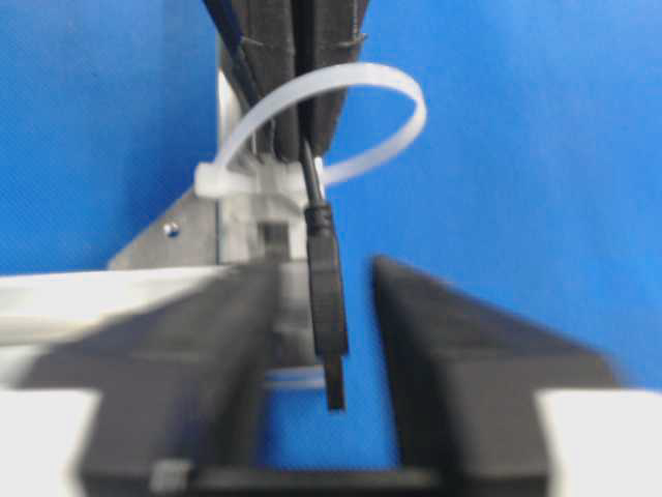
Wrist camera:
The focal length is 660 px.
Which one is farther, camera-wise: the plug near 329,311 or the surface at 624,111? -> The surface at 624,111.
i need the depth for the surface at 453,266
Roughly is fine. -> ~21 centimeters.
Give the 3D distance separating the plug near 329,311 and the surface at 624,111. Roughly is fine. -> ~15 centimeters.
